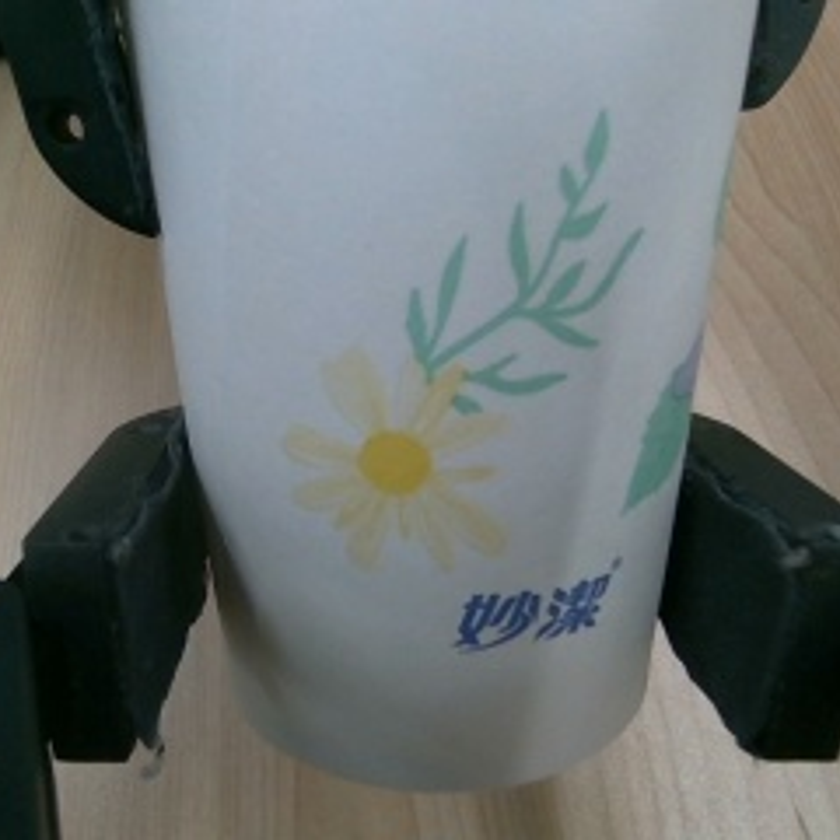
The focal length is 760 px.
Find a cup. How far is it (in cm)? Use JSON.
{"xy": [442, 162], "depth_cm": 5.6}
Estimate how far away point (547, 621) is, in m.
0.074
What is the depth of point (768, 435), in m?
0.172
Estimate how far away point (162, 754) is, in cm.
15.7
